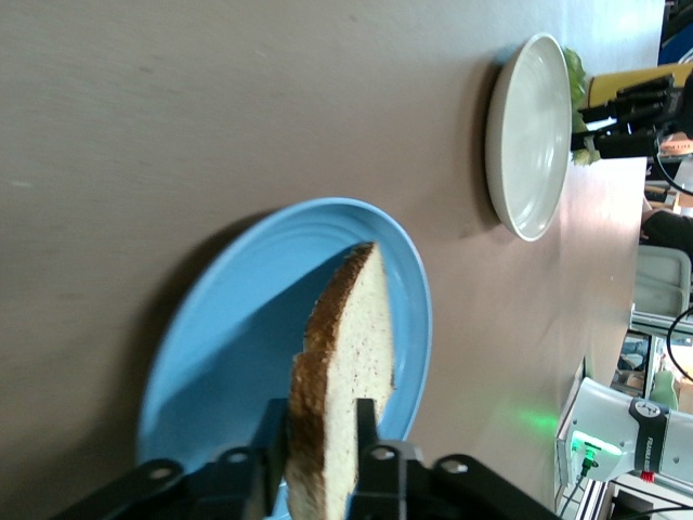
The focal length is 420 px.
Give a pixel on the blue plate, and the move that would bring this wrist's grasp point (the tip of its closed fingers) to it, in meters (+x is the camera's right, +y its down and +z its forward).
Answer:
(249,325), offset (-0.038, -0.033, 0.039)

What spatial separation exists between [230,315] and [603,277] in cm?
93.1

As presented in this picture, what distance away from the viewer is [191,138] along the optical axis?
177 millimetres

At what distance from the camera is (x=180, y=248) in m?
0.179

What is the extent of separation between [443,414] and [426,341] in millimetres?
130

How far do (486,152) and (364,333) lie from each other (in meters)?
0.242

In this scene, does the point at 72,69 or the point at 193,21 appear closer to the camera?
the point at 72,69

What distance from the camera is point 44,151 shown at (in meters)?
0.140

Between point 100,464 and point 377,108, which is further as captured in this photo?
point 377,108

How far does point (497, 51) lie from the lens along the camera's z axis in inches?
14.84

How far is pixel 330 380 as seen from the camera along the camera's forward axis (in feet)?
0.506

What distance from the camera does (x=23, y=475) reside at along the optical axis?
5.80 inches

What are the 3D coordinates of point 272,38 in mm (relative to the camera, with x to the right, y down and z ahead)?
(-37, -108, 199)

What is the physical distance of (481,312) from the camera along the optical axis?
42.6cm

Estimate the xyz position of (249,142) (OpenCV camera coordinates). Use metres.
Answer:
(-0.047, -0.058, 0.198)

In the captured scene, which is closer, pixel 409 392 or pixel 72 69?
pixel 72 69

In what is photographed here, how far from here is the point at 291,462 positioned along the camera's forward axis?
14.7cm

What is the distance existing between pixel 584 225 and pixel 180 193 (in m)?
0.703
